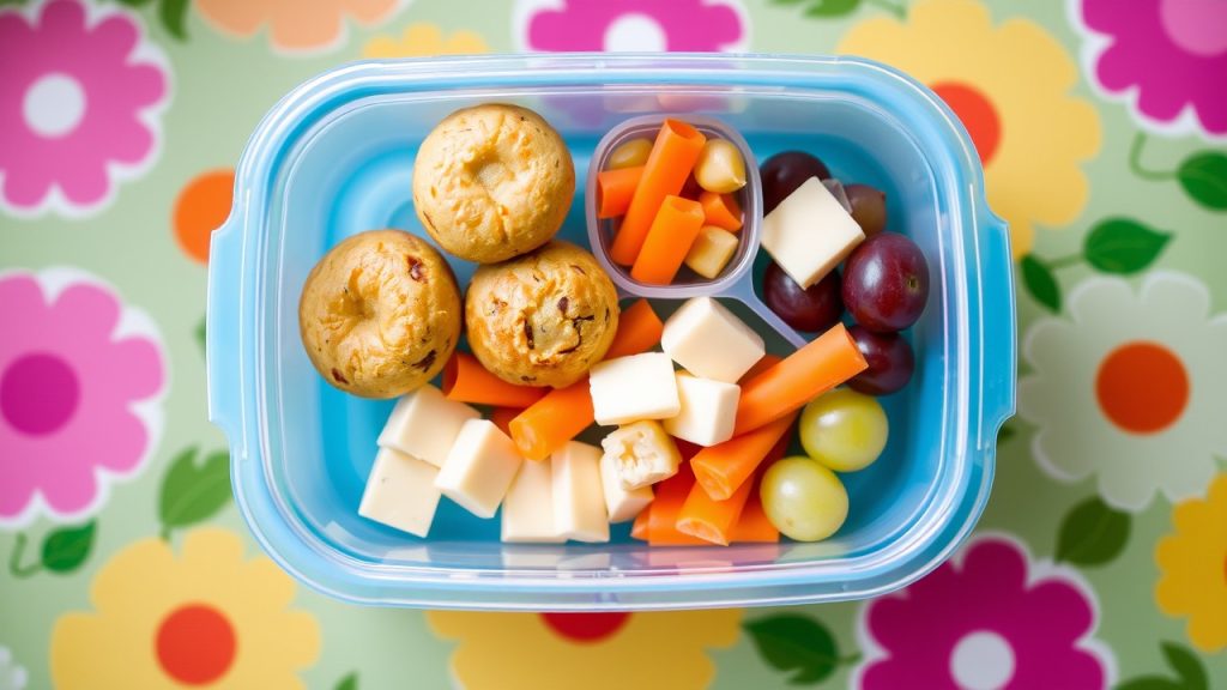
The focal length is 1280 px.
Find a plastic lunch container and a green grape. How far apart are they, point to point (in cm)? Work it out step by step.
Plastic lunch container: pixel (594, 97), depth ~ 33.5 cm
Green grape: pixel (845, 430), depth ~ 33.0 cm
Offset in the image plane ~ 10.8 cm
Depth offset = 33.5 - 33.0 = 0.5 cm
Straight-line distance = sqrt(offset in the image plane**2 + depth offset**2) = sqrt(10.8**2 + 0.5**2) = 10.8 cm
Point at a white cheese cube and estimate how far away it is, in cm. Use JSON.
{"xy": [810, 234], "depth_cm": 33.1}
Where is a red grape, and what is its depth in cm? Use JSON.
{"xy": [886, 283], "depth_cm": 32.1}
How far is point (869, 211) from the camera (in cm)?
34.1
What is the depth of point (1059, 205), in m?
0.355
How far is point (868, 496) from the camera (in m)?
0.359
